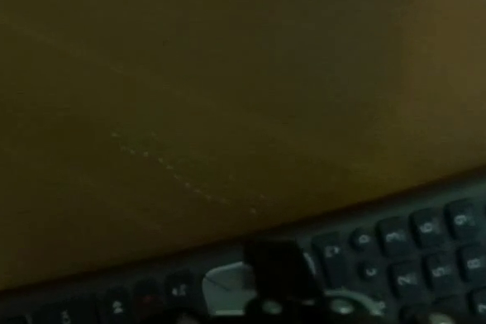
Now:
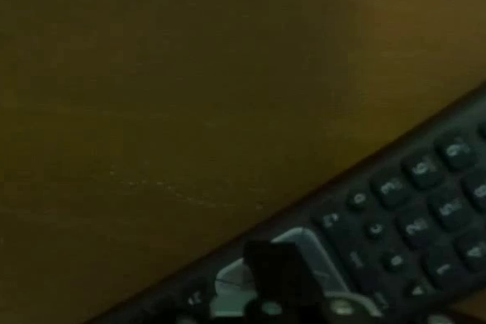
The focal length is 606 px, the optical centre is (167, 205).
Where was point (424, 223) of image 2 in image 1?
[414, 278]
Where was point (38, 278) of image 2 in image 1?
[8, 218]
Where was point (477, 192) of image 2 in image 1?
[469, 263]
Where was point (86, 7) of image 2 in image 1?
out of view
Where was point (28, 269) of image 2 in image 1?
[0, 206]
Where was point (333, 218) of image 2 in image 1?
[334, 250]
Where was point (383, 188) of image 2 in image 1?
[387, 236]
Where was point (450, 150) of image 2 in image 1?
[458, 219]
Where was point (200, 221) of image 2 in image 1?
[192, 208]
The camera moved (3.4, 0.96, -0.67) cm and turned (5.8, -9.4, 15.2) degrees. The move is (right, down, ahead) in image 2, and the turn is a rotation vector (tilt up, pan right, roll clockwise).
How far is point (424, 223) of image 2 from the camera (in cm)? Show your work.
In image 1: (414, 278)
Lens distortion: small
Corrected for the turn = (414, 278) rotated by (-5.8, 9.4, -15.2) degrees = (563, 261)
Parallax in x = 563 - 424 = 139 px
Pixels from centre = 563 - 167 = 396 px
Depth = (focal length · move right - pixels from centre · move ahead) / parallax = (606 · 3.4 - 396 · (-0.67)) / 139 = (2060.4 - (-265.32)) / 139 = 2325.72 / 139 = 16.7 cm
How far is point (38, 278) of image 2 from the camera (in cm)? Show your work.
In image 1: (8, 218)
Lens distortion: small
Corrected for the turn = (8, 218) rotated by (-5.8, 9.4, -15.2) degrees = (125, 306)
Parallax in x = 125 - 38 = 87 px
Pixels from centre = 125 - 167 = -42 px
Depth = (focal length · move right - pixels from centre · move ahead) / parallax = (606 · 3.4 - (-42) · (-0.67)) / 87 = (2060.4 - 28.14) / 87 = 2032.26 / 87 = 23.4 cm
